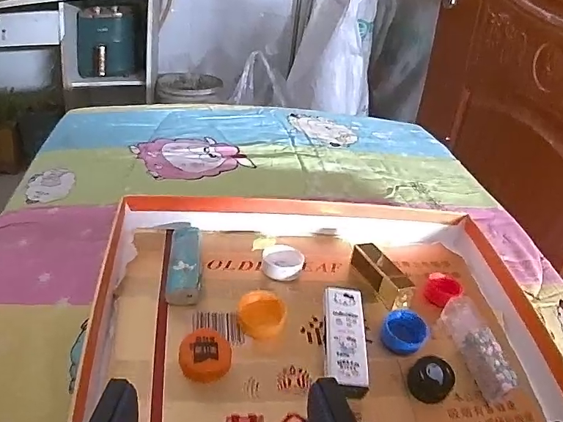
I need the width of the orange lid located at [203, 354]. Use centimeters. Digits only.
3.0
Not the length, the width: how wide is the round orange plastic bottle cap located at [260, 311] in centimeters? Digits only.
3.0
